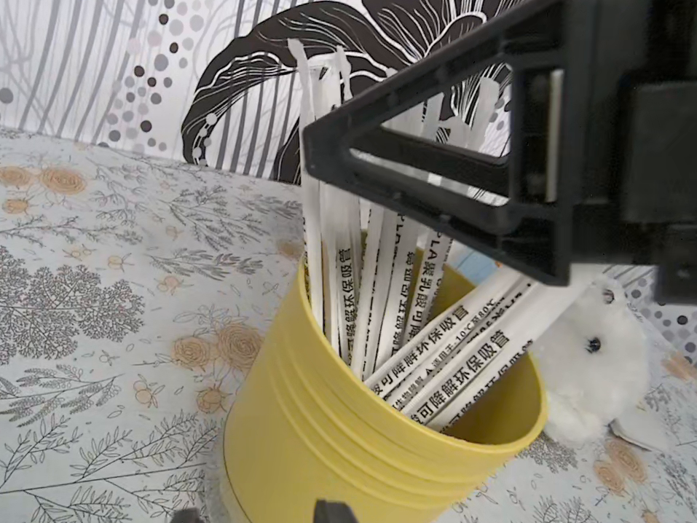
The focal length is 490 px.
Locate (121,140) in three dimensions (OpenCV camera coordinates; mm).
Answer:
(-253, -126, 506)

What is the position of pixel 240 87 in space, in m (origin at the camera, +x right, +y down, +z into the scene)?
(-0.122, -0.182, 0.531)

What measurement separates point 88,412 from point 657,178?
0.948ft

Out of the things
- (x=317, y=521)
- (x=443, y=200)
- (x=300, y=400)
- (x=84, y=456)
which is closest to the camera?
(x=317, y=521)

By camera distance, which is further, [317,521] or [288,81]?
[288,81]

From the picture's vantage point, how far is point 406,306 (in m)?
0.26

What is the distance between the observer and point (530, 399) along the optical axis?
22.8 centimetres

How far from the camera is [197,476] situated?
0.934 feet

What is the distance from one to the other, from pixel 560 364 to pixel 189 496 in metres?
0.32

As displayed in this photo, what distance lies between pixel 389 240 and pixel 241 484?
0.13 m

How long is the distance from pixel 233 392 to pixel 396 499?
0.561 ft

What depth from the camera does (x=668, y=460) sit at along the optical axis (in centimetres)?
54.4

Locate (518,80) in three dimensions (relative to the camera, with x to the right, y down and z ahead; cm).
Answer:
(4.0, -4.2, 13.0)

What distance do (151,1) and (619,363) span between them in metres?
0.51

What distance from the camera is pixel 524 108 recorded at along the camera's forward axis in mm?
133

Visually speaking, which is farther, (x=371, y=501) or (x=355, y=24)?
(x=355, y=24)

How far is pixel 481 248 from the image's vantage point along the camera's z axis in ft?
0.48

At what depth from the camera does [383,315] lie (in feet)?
0.82

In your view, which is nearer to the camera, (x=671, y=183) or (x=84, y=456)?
(x=671, y=183)

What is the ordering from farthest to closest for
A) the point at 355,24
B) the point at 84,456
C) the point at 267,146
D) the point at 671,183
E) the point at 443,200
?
1. the point at 267,146
2. the point at 355,24
3. the point at 84,456
4. the point at 443,200
5. the point at 671,183

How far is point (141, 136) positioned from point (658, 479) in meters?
0.59

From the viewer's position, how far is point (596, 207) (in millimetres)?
131

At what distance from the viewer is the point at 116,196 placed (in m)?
0.42
